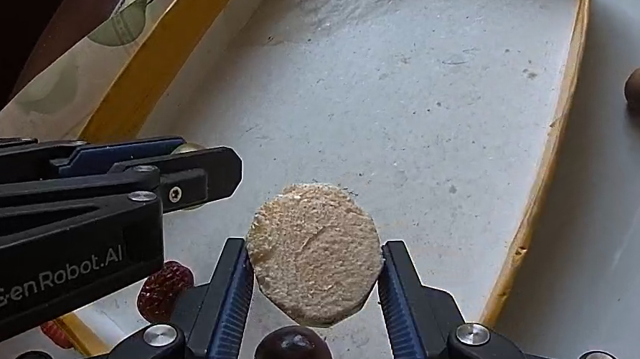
i wonder if the pale round slice located at (x=314, y=247) is wider than 5 centimetres
Write 1 for yes and 0 for no. 0
Guess how far the pale round slice located at (x=314, y=247) is from the lens. No need to be exact. Write numbers in words. Eleven centimetres
